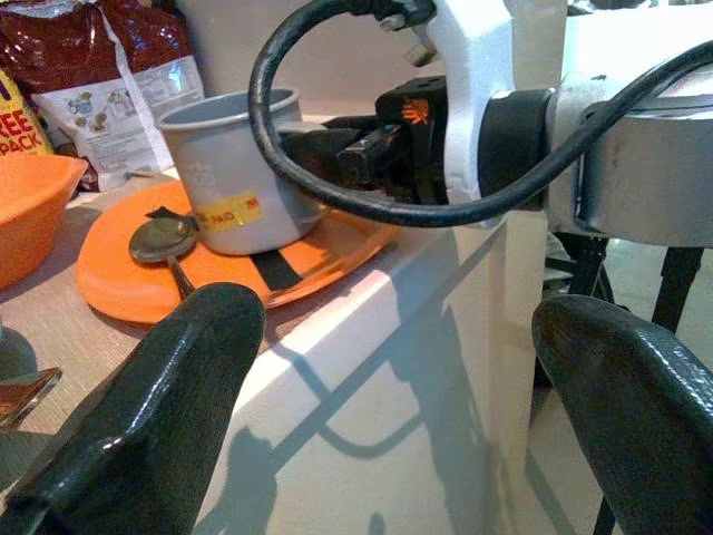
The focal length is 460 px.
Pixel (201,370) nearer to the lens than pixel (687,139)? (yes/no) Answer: yes
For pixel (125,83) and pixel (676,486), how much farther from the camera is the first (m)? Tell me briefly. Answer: By about 0.379 metres.
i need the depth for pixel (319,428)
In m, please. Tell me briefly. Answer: The depth is 0.247 metres.
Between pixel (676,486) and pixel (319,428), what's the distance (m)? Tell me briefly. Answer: They're about 0.205 metres apart.
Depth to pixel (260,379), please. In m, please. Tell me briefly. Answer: Approximately 0.190 metres.
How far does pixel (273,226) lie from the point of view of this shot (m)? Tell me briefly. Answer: Depth: 0.251 metres.
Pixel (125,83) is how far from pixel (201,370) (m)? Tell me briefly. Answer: Around 0.465 metres, point to point.
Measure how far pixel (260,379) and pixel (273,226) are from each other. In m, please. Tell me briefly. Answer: Approximately 0.093 metres.
